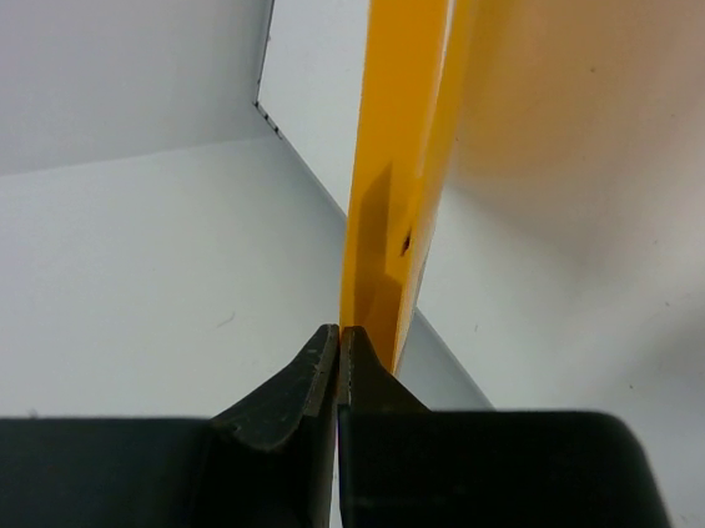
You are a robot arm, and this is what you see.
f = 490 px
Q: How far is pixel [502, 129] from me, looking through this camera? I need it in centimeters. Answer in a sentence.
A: I'd estimate 37.1cm.
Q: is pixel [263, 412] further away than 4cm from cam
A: yes
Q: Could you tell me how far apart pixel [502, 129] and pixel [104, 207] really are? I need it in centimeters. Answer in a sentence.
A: My estimate is 51.3cm.
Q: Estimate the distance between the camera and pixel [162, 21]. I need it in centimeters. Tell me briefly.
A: Close to 57.5cm.
